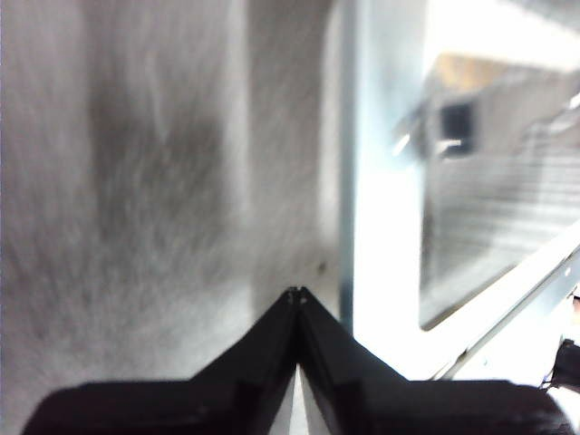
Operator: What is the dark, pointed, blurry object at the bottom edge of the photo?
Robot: It is part of the gripper that the camera is mounted on.
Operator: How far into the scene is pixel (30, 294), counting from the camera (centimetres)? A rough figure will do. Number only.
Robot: 10
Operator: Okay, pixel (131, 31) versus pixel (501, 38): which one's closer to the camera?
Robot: pixel (131, 31)
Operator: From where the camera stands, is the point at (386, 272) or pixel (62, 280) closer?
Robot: pixel (62, 280)
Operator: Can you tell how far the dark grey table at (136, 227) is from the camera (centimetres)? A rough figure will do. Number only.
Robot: 11
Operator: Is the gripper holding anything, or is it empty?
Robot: The gripper looks empty, with nothing visible at its tip.
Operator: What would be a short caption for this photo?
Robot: Black gripper near a white frame and mottled grey surface
